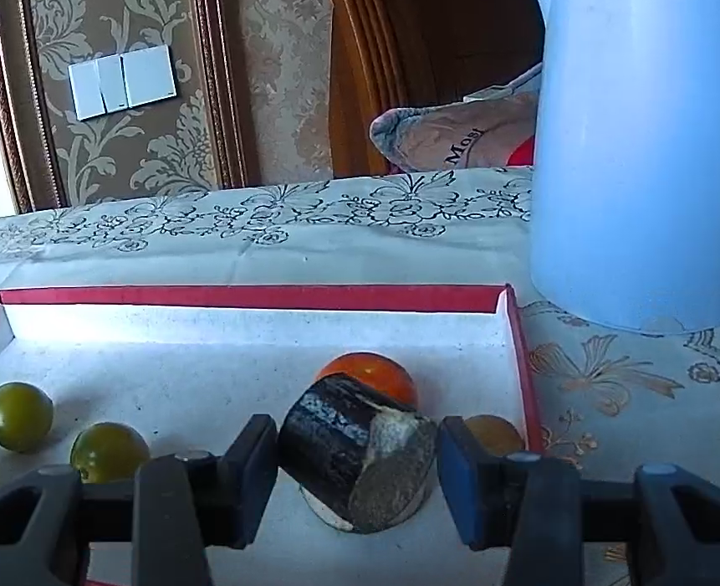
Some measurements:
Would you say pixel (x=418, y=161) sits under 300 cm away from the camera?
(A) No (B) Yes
B
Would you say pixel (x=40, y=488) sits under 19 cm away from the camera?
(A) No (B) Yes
B
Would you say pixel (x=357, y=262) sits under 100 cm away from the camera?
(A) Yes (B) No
A
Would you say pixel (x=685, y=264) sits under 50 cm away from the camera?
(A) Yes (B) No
A
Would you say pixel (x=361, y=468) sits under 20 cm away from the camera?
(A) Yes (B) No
A
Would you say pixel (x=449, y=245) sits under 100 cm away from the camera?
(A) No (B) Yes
B
